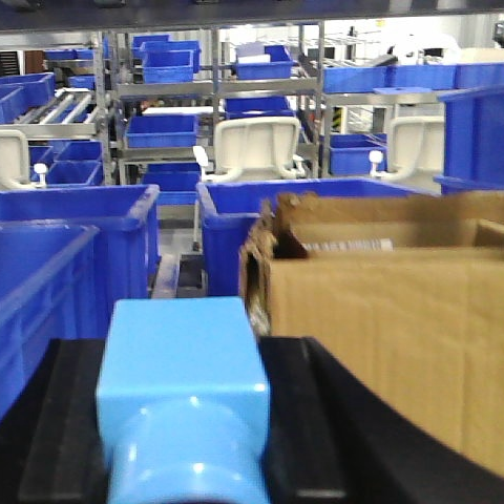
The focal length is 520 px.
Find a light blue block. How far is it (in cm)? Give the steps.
Position in the image: (182, 358)
Edge pixels: (97, 400), (269, 400)
Size in the image = 269 - 97 = 172 px
Real size ≈ 2.8 cm
Distance from the camera = focal length · real size / size in the image = 520 · 2.8 / 172 = 8.5 cm
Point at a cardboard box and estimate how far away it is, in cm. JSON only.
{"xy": [390, 336], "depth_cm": 29.8}
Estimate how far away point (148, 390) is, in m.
0.084
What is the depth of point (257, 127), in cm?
194.8
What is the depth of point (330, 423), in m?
0.084
